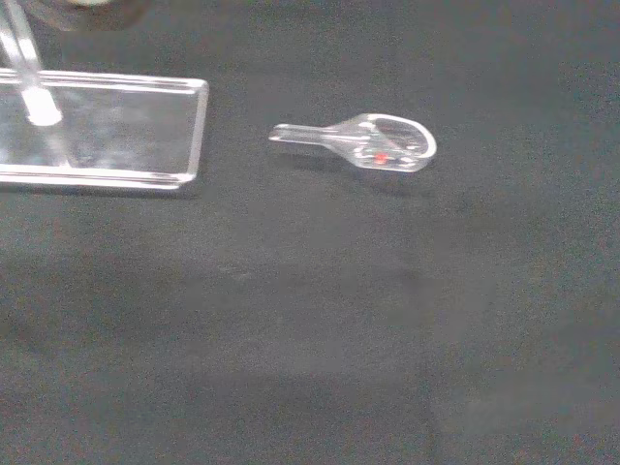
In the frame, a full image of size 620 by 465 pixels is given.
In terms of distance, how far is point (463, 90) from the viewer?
45.0 cm

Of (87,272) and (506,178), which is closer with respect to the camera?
(87,272)

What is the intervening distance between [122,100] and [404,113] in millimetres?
200

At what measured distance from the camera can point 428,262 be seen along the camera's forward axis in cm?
35.4

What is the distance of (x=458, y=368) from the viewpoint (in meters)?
0.32

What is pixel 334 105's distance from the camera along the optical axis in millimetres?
432

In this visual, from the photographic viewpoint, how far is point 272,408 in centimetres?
29.5

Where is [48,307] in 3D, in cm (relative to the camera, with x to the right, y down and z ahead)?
(-14.1, 4.0, 32.0)

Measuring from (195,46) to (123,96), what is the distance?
0.253ft

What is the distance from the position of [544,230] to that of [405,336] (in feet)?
0.40

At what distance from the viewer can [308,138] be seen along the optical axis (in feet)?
1.33

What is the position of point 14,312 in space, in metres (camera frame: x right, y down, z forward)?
(-0.158, 0.042, 0.317)

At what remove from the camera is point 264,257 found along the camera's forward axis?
348 mm

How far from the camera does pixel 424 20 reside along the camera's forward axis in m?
0.50

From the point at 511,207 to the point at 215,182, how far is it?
0.19 m

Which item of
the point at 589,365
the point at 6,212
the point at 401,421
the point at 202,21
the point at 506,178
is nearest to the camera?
the point at 401,421

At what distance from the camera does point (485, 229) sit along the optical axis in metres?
0.37

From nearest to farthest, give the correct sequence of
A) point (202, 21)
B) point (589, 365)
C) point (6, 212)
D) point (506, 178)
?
1. point (589, 365)
2. point (6, 212)
3. point (506, 178)
4. point (202, 21)

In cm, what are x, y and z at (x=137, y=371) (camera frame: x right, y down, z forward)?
(-8.9, 7.0, 30.2)

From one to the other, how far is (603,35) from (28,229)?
470 mm

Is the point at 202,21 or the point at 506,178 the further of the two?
the point at 202,21

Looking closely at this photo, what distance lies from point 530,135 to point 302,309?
0.22m

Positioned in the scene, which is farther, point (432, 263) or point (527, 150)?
point (527, 150)
